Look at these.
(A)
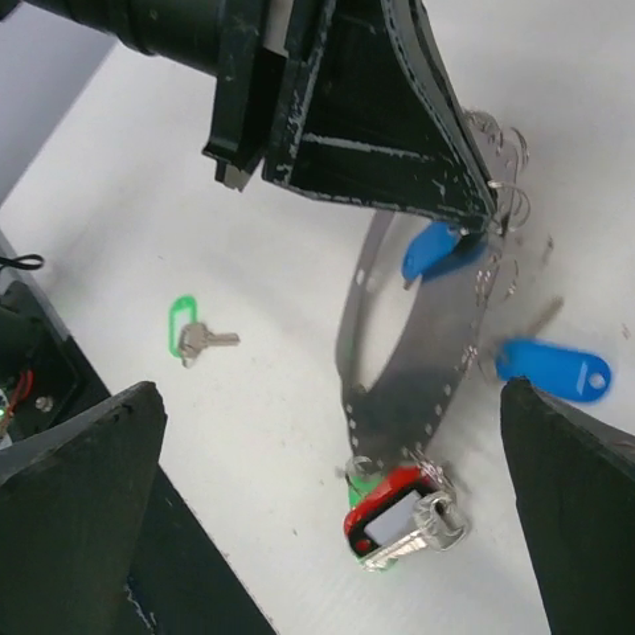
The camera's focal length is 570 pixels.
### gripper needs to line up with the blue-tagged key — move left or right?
right

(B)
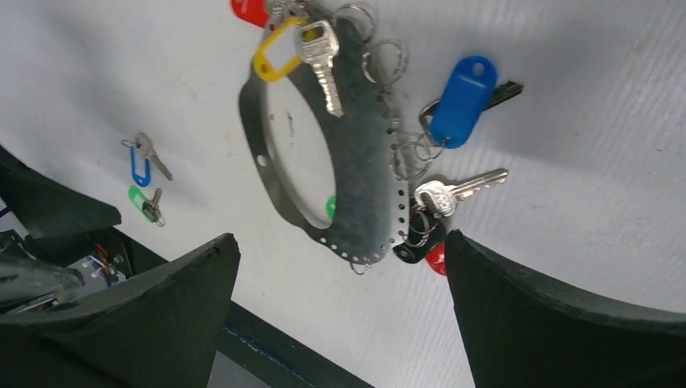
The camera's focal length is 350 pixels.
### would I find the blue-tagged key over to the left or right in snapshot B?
right

